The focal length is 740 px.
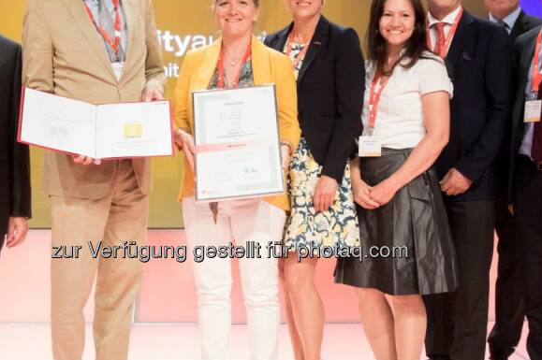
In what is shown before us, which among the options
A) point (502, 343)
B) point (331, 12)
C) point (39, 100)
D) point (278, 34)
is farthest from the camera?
point (331, 12)

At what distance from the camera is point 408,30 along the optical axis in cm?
313

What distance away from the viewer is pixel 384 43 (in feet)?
10.6

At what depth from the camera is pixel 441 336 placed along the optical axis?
3684 millimetres

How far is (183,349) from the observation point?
4.45 m

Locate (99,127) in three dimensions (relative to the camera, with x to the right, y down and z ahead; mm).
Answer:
(-662, -202, 2832)

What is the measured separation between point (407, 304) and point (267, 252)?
660 mm

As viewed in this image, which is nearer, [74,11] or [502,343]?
[74,11]

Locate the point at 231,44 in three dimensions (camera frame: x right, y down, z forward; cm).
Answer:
(-16, -56, 306)

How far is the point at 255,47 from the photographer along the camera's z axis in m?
3.02

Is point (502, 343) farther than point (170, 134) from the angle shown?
Yes

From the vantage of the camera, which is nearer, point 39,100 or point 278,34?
point 39,100

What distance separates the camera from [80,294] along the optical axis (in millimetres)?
3027

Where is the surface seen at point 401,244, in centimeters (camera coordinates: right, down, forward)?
(54, 27, 309)

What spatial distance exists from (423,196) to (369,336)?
68cm

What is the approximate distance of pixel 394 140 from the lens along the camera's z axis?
3.12 meters

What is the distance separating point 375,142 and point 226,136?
2.12 ft

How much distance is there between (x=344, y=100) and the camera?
122 inches

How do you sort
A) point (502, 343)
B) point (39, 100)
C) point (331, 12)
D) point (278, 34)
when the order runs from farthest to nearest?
1. point (331, 12)
2. point (502, 343)
3. point (278, 34)
4. point (39, 100)

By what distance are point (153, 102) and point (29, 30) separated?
58cm

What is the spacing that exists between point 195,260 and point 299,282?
0.45 meters

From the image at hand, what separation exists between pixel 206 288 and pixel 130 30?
3.66 ft

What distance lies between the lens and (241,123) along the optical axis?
2868 millimetres
